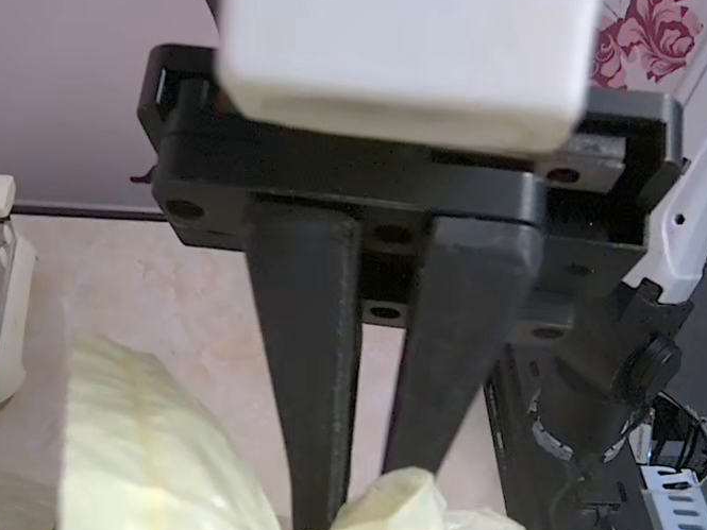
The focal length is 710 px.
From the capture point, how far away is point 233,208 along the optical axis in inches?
5.22

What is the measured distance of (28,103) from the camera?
72.4 cm

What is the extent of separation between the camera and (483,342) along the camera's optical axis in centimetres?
12.2

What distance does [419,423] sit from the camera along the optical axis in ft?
0.403

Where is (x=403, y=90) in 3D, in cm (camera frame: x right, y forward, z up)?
(0.4, 5.9, 1.3)

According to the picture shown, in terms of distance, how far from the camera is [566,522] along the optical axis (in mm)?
458

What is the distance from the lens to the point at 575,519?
18.15 inches

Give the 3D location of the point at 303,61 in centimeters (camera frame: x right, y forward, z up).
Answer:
(-0.4, 5.9, 1.5)

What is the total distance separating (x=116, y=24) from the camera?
0.683 m

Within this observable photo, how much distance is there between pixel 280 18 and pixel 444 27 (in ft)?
0.043

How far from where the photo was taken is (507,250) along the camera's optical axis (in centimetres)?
11.9

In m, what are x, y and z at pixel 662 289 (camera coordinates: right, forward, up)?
(0.175, 0.411, -0.015)

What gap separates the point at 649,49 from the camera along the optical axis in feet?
2.295
